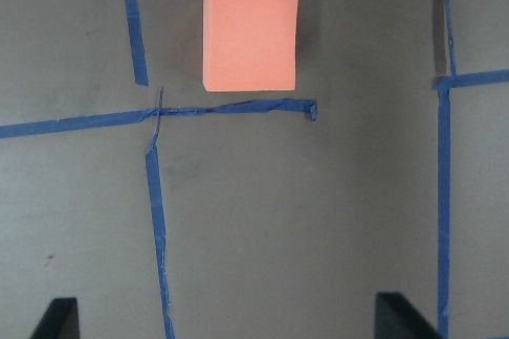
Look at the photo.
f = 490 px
In the wrist camera view, aligning the jaws with the orange block seen at <249, 27> takes a move of 2.7 centimetres right and 10.9 centimetres up.
In the gripper's forward direction, the gap from the tips to the orange block seen at <249, 27> measures 16.9 centimetres.
